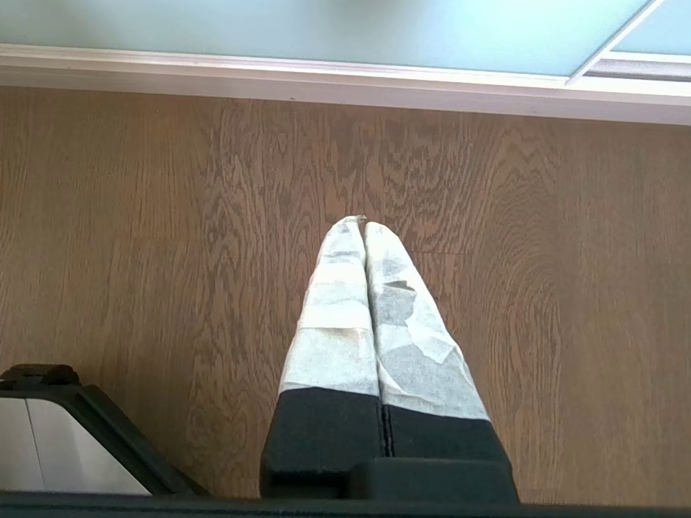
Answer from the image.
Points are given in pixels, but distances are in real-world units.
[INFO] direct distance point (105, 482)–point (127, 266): 35 centimetres
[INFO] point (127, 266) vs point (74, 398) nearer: Point (74, 398)
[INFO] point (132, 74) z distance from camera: 64 centimetres
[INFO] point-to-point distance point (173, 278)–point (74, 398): 28 centimetres
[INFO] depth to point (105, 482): 38 centimetres
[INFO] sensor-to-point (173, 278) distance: 66 centimetres
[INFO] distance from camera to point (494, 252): 70 centimetres
